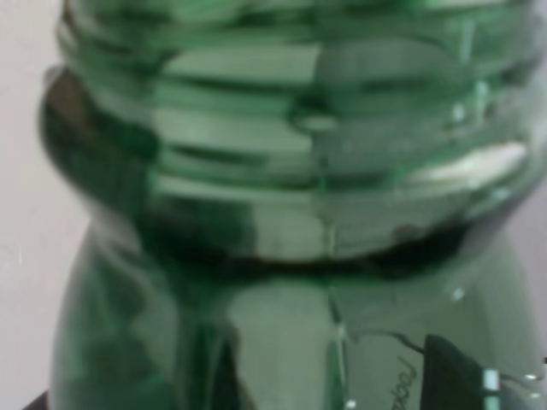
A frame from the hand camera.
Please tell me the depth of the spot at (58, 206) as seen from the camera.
It's roughly 9.3 in from the lens.

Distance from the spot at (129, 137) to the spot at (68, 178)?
Roughly 1.4 in.

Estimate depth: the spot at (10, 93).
Roughly 8.0 in.

